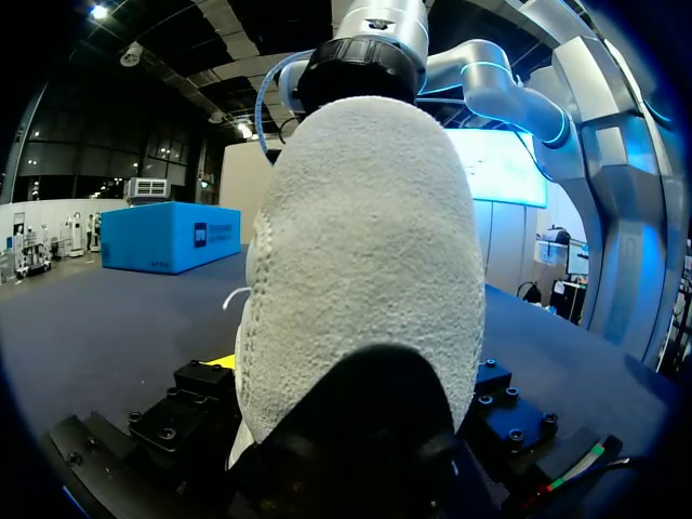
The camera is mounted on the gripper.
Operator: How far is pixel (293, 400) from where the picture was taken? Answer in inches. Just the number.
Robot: 2.0
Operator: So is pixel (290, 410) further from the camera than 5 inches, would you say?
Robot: no
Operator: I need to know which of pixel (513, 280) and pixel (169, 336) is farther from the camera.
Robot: pixel (513, 280)
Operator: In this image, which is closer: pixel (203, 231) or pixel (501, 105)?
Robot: pixel (501, 105)
